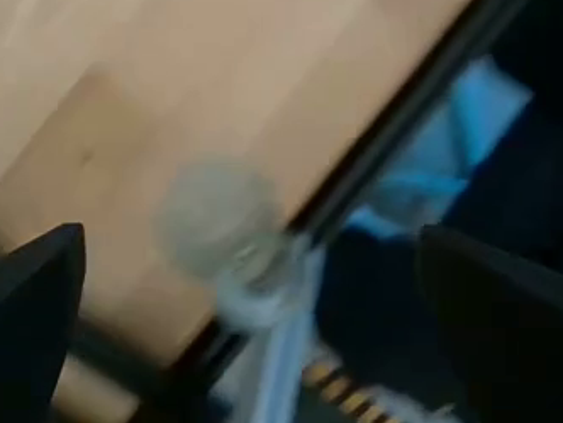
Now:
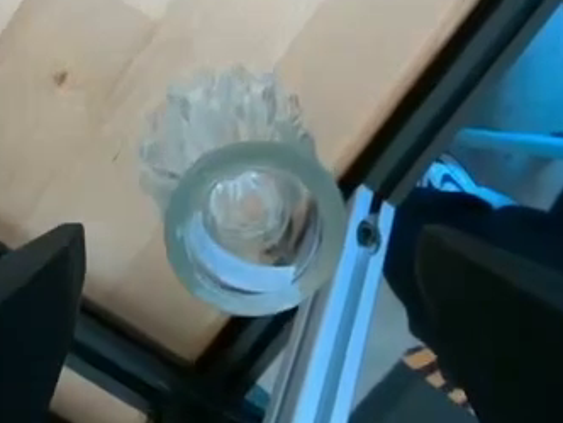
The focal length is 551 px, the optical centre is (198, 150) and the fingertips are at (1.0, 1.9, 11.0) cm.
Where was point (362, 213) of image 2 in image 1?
[302, 251]
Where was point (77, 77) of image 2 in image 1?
[100, 155]
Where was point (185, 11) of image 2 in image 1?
[184, 111]
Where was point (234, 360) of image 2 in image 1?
[199, 368]
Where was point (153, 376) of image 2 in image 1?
[138, 379]
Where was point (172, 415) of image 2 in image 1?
[149, 412]
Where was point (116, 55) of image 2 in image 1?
[131, 140]
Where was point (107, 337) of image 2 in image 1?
[105, 348]
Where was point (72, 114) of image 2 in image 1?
[94, 182]
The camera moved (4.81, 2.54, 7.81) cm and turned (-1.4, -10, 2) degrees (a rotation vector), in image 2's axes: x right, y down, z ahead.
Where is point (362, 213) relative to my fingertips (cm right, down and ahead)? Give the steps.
Match in image 1: (302, 251)
Lens distortion: small
Without the rotation = (302, 251) rotated by (1.4, 10, -2) degrees = (409, 236)
Disparity in x = 409 - 362 = 47 px
Pixels from centre = 409 - 198 = 211 px
Depth = (focal length * move right - pixels from centre * move ahead) / disparity = (551 * 4.81 - 211 * 7.81) / 47 = (2650.31 - 1647.91) / 47 = 1002.4 / 47 = 21.3 cm
Right of the camera = (x - centre x) * depth / focal length = (362 - 198) * 21.3 / 551 = 6.3 cm
Down from the camera = (y - centre y) * depth / focal length = (213 - 150) * 21.3 / 551 = 2.4 cm
From the fingertips = (right, down, depth) - fingertips = (6.3, 2.4, 21.3) - (1.0, 1.9, 11.0) = (5.3, 0.5, 10.3) cm
Is that point where the fingertips would close? no
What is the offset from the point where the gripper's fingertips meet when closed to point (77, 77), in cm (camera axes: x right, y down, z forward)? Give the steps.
Match in image 1: (100, 155)
Lens distortion: small
Without the rotation = (100, 155) rotated by (1.4, 10, -2) degrees = (197, 143)
Disparity in x = 197 - 77 = 120 px
Pixels from centre = 197 - 198 = -1 px
Depth = (focal length * move right - pixels from centre * move ahead) / disparity = (551 * 4.81 - (-1) * 7.81) / 120 = (2650.31 - (-7.81)) / 120 = 2658.12 / 120 = 22.2 cm
Right of the camera = (x - centre x) * depth / focal length = (77 - 198) * 22.2 / 551 = -4.9 cm
Down from the camera = (y - centre y) * depth / focal length = (77 - 150) * 22.2 / 551 = -2.9 cm
From the fingertips = (right, down, depth) - fingertips = (-4.9, -2.9, 22.2) - (1.0, 1.9, 11.0) = (-5.9, -4.8, 11.2) cm
Is that point where the fingertips would close? no
